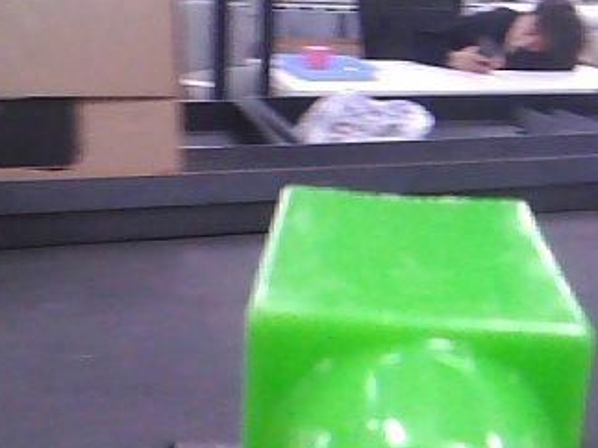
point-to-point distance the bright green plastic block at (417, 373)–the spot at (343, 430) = 0.010m
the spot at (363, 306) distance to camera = 0.096m
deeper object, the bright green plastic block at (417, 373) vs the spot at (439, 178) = the spot at (439, 178)
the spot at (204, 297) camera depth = 0.918m
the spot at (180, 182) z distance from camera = 1.050m
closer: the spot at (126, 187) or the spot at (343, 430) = the spot at (343, 430)
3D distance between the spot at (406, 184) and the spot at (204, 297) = 0.297m
